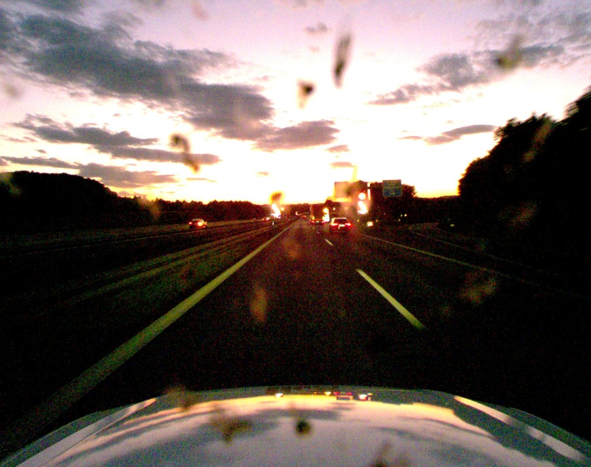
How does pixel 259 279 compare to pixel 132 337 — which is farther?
pixel 259 279

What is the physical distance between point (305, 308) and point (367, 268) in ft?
19.1

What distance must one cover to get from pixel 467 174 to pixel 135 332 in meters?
69.1

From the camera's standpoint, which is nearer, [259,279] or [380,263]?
[259,279]

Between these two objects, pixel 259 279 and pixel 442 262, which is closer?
pixel 259 279

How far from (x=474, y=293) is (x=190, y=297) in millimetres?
5437

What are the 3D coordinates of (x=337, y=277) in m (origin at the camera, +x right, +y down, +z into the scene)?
(1.03, 1.06, 11.16)

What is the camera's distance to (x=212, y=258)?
15035mm

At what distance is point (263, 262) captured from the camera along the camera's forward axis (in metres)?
15.1

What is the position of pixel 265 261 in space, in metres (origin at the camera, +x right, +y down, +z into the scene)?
(-1.05, 0.95, 15.88)

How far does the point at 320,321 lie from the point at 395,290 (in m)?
3.17

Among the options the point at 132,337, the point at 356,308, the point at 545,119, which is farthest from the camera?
the point at 545,119

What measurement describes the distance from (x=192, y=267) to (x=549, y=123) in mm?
49431

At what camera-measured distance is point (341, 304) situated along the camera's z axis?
25.5ft

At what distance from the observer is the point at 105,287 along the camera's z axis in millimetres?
6901

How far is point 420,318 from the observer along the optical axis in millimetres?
6668

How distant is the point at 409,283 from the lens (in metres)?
10.2

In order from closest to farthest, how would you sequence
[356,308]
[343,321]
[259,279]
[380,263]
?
[343,321] → [356,308] → [259,279] → [380,263]

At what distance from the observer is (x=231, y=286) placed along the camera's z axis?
33.0ft

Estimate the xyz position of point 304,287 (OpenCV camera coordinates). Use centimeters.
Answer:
(20, 114, 969)

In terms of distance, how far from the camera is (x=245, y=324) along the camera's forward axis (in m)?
6.57

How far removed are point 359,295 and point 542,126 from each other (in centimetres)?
5064

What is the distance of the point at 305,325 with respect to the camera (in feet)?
21.0
